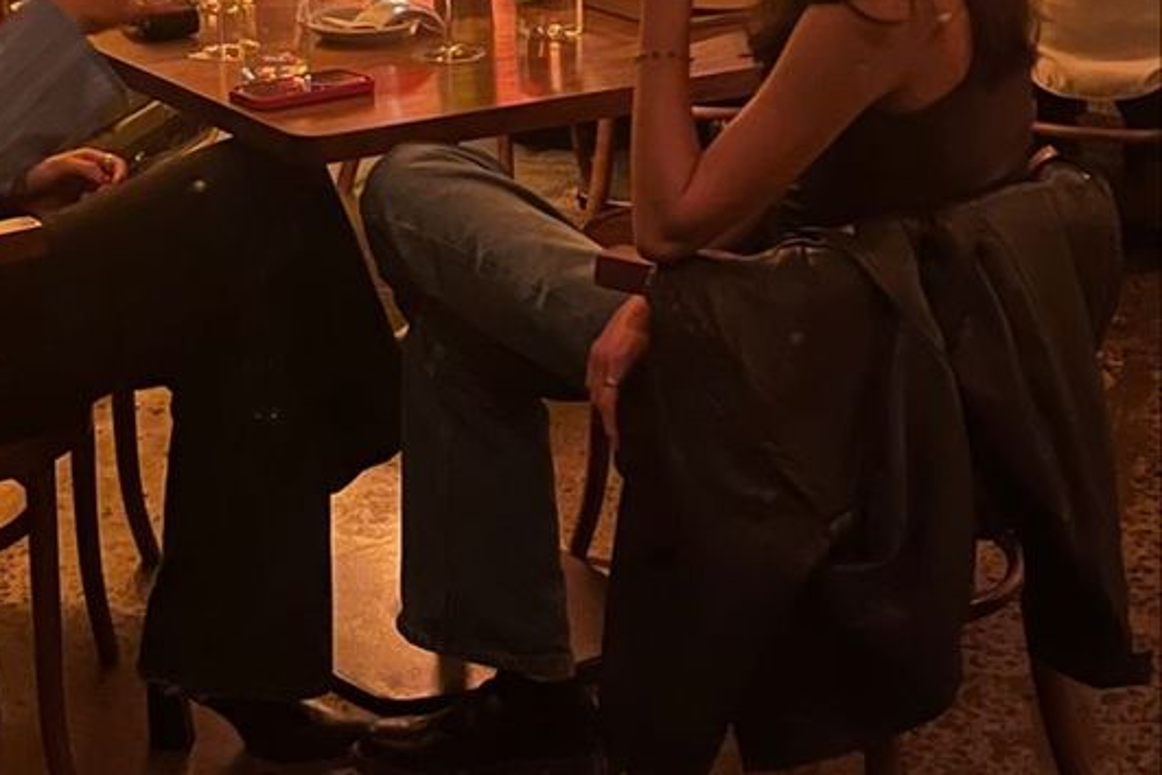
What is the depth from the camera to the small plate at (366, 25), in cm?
249.2
